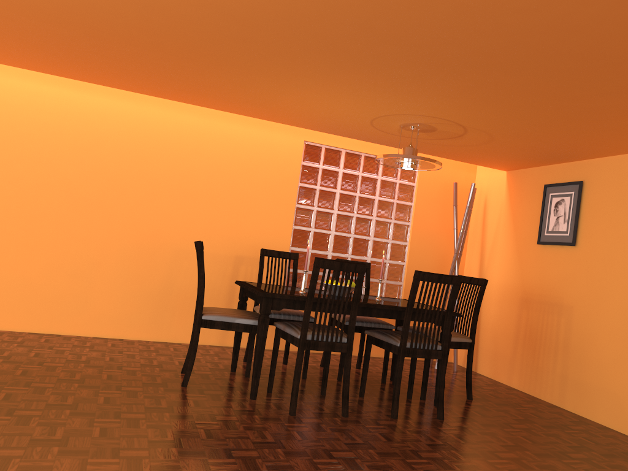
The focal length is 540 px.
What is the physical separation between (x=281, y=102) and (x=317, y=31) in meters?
1.17

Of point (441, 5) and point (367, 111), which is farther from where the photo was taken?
point (367, 111)

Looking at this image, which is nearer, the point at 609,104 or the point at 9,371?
the point at 609,104

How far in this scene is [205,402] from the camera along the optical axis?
2.75 meters

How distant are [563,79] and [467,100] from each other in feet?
1.83

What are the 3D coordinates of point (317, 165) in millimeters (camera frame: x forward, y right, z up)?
(4506, 28, 577)

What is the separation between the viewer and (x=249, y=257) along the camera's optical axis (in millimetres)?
4306

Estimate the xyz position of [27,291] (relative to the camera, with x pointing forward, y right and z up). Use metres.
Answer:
(3.80, -2.00, -0.39)

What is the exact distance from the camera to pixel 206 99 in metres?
3.54

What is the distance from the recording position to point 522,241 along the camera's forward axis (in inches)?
169

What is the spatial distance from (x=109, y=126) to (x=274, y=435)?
263 centimetres

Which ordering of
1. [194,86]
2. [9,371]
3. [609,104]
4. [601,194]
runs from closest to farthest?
[609,104] < [9,371] < [194,86] < [601,194]

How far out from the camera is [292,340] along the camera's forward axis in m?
2.87

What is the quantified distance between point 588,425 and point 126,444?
2.72m

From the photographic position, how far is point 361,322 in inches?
143

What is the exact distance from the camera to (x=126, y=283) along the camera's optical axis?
4008 mm

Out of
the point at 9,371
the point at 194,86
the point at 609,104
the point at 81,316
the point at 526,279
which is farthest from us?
the point at 526,279

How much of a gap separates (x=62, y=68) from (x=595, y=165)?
3502 millimetres

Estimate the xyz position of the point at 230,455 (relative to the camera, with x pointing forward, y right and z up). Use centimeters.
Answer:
(210, -32, -85)

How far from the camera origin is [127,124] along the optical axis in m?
4.00

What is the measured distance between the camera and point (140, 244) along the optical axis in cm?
404

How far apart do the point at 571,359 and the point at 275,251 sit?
7.05 feet

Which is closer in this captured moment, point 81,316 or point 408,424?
point 408,424
